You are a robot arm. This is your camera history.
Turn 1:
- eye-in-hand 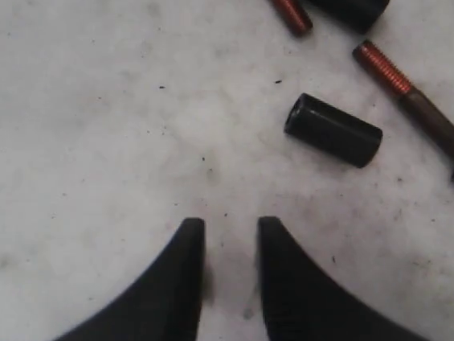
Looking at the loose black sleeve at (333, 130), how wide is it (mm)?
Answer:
17 mm
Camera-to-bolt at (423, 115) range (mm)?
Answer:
158 mm
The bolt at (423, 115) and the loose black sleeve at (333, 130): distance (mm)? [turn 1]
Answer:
40 mm
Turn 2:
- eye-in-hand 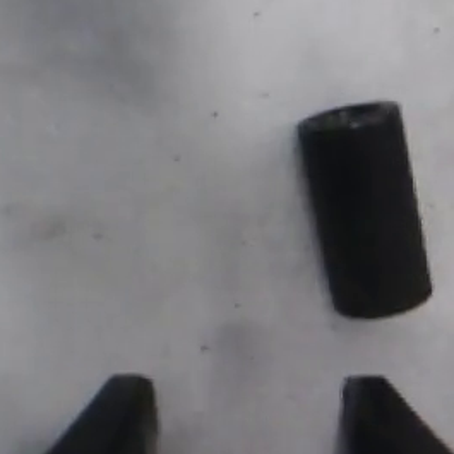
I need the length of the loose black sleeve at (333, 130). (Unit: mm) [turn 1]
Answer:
36 mm
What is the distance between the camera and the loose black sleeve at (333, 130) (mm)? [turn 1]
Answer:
149 mm
